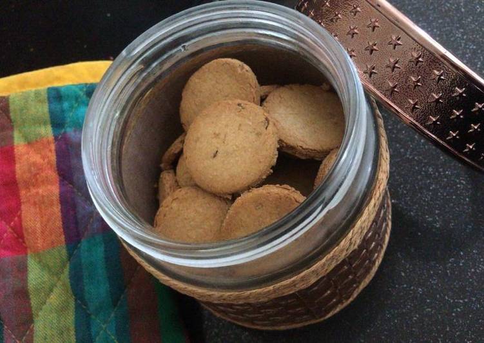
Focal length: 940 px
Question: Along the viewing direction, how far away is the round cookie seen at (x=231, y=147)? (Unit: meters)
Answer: about 0.427 meters

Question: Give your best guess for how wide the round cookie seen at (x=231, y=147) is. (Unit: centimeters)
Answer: about 4.5 centimeters

